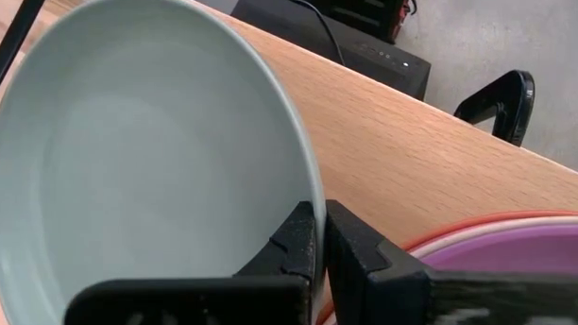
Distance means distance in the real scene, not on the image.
1. How far is the spot at (x=285, y=273) from the spot at (x=76, y=173)?
~6.1 in
2. Camera distance of the spot at (x=396, y=59)?
~25.6 in
3. From the camera, how far is the spot at (x=76, y=173)?
~6.4 in
4. How far away from the viewer does the spot at (x=160, y=67) sit?
~5.4 in
5. Tell me how far into the scene the spot at (x=182, y=148) sits, measured from the camera.
~5.6 in
6. Can you tell how far the spot at (x=285, y=273) is from the camera?
~2.3 in
7. Which of these is closer to the viewer: the spot at (x=507, y=114) or the spot at (x=281, y=54)?
the spot at (x=281, y=54)
8. Checking: how far is the spot at (x=160, y=67) from the spot at (x=182, y=148)?
~1.5 in
